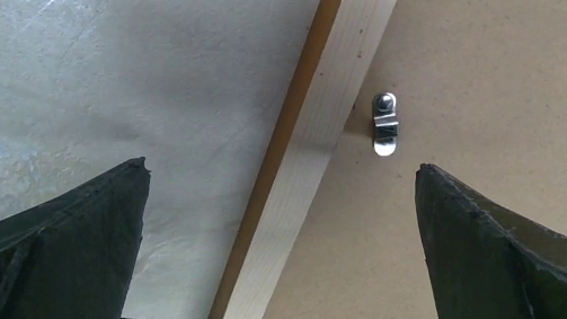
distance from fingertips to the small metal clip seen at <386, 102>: 45 millimetres
